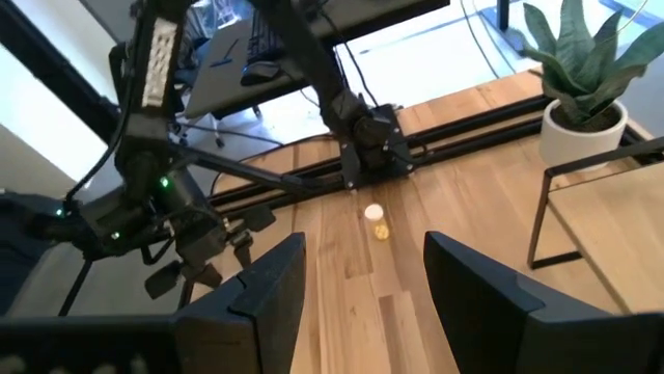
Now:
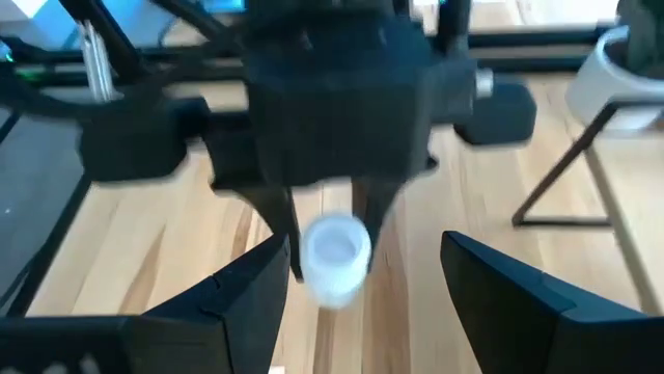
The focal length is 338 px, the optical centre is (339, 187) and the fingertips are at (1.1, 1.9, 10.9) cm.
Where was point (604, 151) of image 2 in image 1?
[557, 203]
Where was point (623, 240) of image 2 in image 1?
[590, 262]
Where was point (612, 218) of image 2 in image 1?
[578, 247]
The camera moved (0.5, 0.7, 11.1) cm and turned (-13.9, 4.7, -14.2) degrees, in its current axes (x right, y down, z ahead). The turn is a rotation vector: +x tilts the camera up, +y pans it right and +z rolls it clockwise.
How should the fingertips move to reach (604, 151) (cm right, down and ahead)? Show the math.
Same point in image 1: (557, 203)
Lens distortion: small
Without the rotation = (557, 203) rotated by (13.9, -4.7, 14.2) degrees = (520, 170)
Shift in x = 520 - 604 = -84 px
Pixels from centre = 520 - 339 = 181 px
Depth = (focal length * move right - pixels from centre * move ahead) / shift = (338 * 0.5 - 181 * 11.1) / (-84) = (169 - 2009.1) / (-84) = -1840.1 / (-84) = 21.9 cm
Right of the camera ~ 17.4 cm
Down from the camera ~ -2.4 cm
From the fingertips = (right, down, depth) - fingertips = (17.4, -2.4, 21.9) - (1.1, 1.9, 10.9) = (16.3, -4.3, 11.0) cm
Is that point where the fingertips would close? no
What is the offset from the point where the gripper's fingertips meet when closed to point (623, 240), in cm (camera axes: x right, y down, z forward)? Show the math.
Same point in image 1: (590, 262)
Lens distortion: small
Without the rotation = (590, 262) rotated by (13.9, -4.7, 14.2) degrees = (527, 228)
Shift in x = 527 - 623 = -96 px
Pixels from centre = 527 - 339 = 188 px
Depth = (focal length * move right - pixels from centre * move ahead) / shift = (338 * 0.5 - 188 * 11.1) / (-96) = (169 - 2086.8) / (-96) = -1917.8 / (-96) = 20.0 cm
Right of the camera ~ 17.0 cm
Down from the camera ~ 3.2 cm
From the fingertips = (right, down, depth) - fingertips = (17.0, 3.2, 20.0) - (1.1, 1.9, 10.9) = (15.9, 1.3, 9.1) cm
Is that point where the fingertips would close? no
